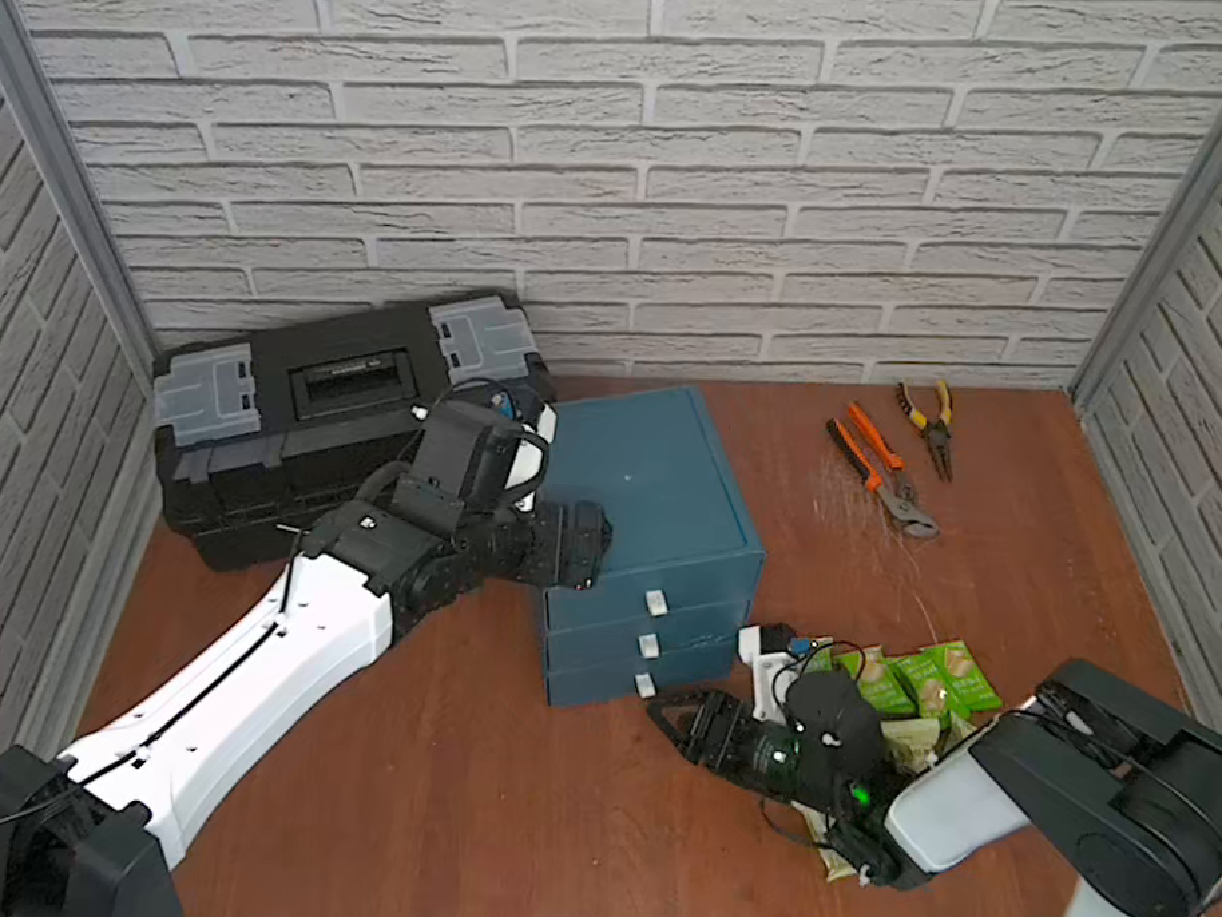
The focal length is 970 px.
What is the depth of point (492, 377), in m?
0.993
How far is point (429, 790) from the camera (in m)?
0.905
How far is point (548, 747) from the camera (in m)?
0.932
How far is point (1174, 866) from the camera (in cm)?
47.4
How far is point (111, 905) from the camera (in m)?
0.408
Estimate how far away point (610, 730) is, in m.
0.942
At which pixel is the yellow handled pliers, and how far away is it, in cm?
(939, 444), 117.0 cm
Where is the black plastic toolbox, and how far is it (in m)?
(258, 441), 0.942 m
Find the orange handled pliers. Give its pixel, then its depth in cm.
(881, 468), 114.9 cm
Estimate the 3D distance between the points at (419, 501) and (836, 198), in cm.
66.7
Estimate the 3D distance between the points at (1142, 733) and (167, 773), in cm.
50.5
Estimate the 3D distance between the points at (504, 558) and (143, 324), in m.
0.715
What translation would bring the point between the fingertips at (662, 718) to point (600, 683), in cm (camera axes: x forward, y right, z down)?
0.1, -5.8, -3.3
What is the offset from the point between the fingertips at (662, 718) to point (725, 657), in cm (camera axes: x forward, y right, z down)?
-2.4, 5.6, -6.3
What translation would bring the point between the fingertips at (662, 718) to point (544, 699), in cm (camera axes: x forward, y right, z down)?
1.8, -11.2, -1.4
